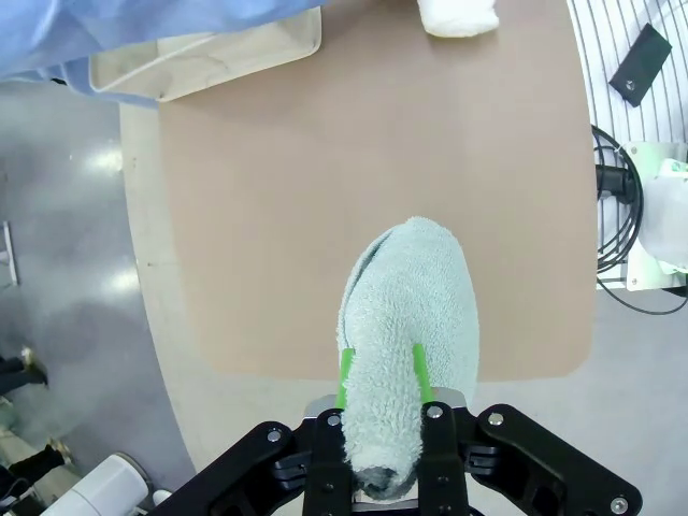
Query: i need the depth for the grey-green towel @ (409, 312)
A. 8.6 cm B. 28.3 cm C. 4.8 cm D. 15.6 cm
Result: D. 15.6 cm
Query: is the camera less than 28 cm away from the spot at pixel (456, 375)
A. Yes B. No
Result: A. Yes
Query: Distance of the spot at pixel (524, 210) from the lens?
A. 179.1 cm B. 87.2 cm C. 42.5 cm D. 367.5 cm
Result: C. 42.5 cm
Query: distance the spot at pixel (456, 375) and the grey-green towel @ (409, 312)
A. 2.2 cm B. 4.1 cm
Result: B. 4.1 cm
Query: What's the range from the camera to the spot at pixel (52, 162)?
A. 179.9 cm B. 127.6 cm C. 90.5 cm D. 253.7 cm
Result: A. 179.9 cm
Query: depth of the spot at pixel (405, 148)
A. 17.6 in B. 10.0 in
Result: A. 17.6 in
